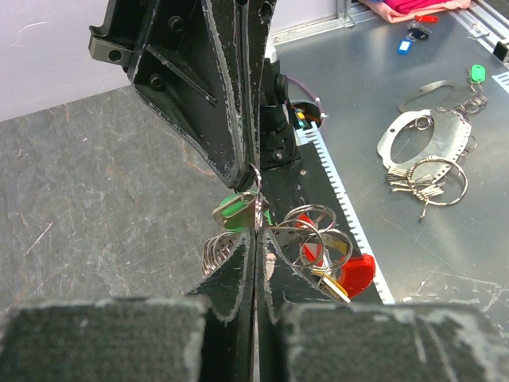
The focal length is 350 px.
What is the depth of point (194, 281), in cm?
49.8
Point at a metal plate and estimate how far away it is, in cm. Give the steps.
Position in the image: (448, 141)
Endpoints: (378, 145), (470, 129)
Size in pixels = √((470 - 378)² + (145 - 129)²) = 93 px
Physical size ≈ 14.5 cm
Distance from the camera = focal length · physical size / size in pixels = 350 · 14.5 / 93 = 54.6 cm
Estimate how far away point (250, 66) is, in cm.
15.1
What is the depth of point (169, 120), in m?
0.17
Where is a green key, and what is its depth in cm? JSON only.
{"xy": [476, 69], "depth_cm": 63.8}
